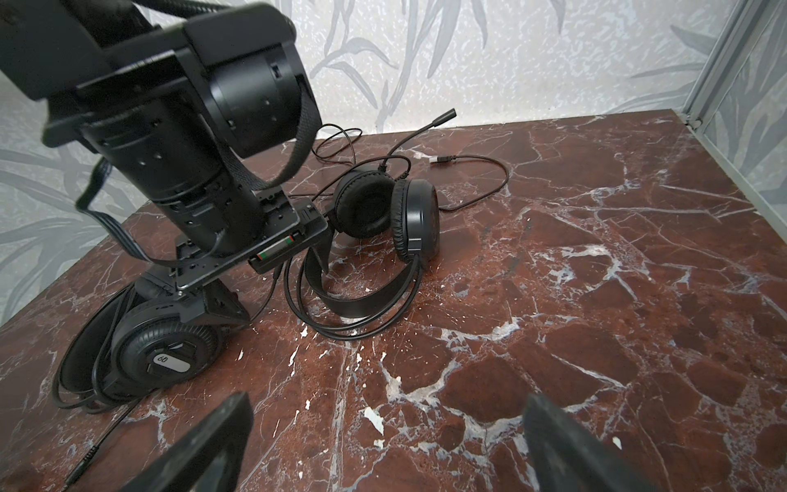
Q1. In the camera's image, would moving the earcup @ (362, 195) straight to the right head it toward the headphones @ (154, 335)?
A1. No

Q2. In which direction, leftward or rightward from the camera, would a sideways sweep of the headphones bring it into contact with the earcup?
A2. Rightward

